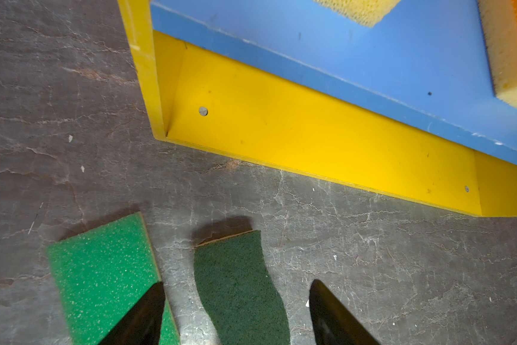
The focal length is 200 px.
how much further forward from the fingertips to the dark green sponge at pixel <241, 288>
Around 5.9cm forward.

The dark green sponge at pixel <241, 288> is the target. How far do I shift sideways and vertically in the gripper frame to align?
It's 0.4cm right and 8.0cm down.

